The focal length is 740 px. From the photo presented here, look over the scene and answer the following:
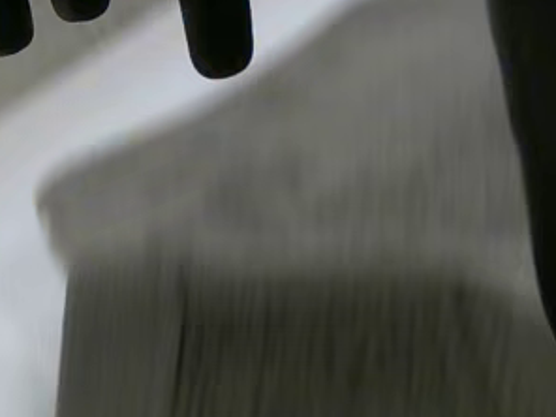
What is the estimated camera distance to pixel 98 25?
683mm

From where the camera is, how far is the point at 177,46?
24.79 inches

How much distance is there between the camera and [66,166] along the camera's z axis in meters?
0.511

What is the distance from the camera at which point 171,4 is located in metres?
0.720

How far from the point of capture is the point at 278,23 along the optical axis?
60.4 centimetres
